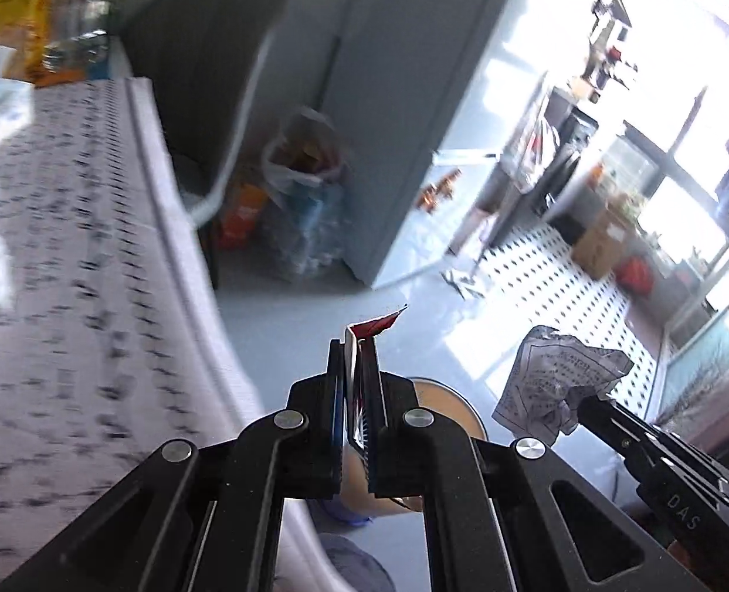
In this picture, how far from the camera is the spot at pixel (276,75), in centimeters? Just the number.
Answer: 100.4
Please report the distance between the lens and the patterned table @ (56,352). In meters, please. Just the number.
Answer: 0.146
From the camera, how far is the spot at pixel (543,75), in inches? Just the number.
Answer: 39.2
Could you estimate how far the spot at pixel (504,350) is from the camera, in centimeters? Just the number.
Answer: 138.2
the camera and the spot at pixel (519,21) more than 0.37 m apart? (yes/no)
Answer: yes
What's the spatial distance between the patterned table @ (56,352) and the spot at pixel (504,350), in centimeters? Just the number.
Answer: 145.2
